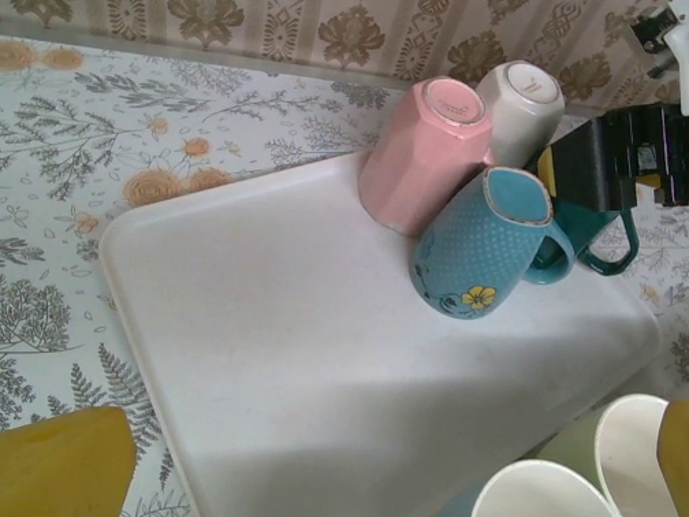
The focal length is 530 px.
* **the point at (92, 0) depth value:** 0.485 m
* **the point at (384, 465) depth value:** 0.337 m
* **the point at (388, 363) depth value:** 0.374 m
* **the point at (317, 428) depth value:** 0.340 m
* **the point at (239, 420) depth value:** 0.333 m
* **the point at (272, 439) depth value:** 0.331 m
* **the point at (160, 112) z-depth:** 0.452 m
